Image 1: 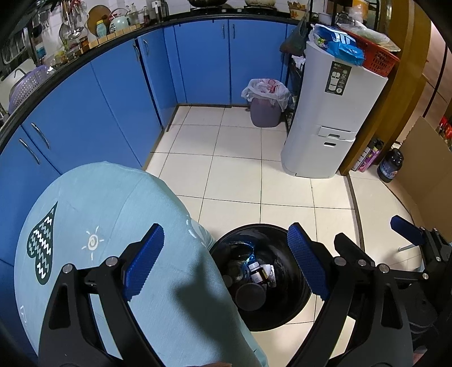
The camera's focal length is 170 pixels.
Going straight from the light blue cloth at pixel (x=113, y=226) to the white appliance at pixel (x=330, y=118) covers 81 centimetres.
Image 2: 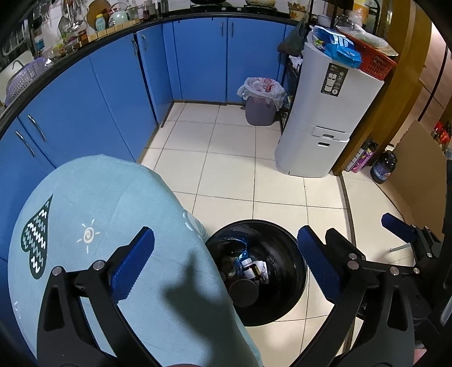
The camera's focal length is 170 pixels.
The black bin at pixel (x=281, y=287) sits 38 centimetres from the camera.
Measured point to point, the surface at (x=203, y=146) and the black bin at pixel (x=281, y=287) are 93 centimetres apart.
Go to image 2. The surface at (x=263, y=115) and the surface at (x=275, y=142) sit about 21 centimetres from each other.
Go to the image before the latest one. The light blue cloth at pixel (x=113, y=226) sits 20 centimetres from the camera.
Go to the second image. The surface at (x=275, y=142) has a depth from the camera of 114 centimetres.
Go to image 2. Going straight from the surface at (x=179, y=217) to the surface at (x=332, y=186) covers 104 centimetres.
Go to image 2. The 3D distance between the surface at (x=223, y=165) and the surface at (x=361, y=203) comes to 92 centimetres.
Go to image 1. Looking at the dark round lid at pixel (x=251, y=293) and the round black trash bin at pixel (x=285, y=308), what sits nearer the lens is the round black trash bin.
